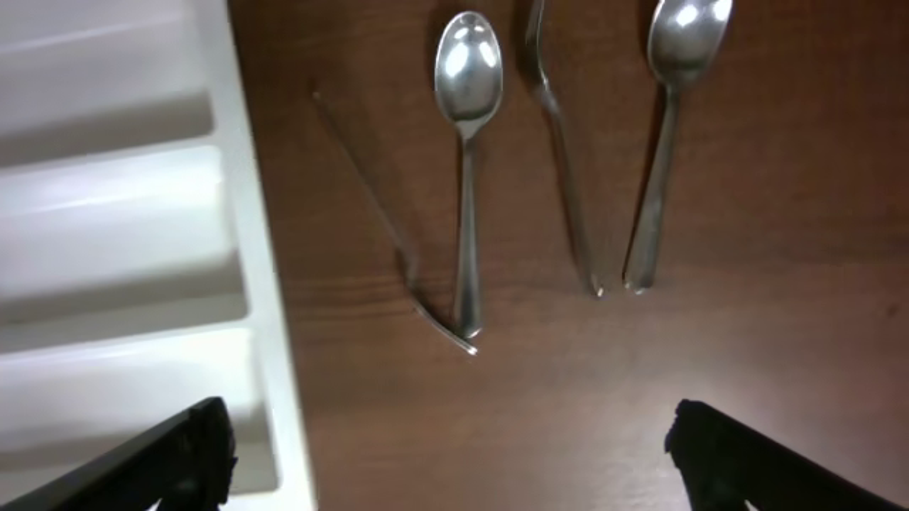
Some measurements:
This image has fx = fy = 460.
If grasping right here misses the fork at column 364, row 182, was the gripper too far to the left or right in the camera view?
Right.
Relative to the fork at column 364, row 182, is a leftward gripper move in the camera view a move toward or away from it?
Toward.
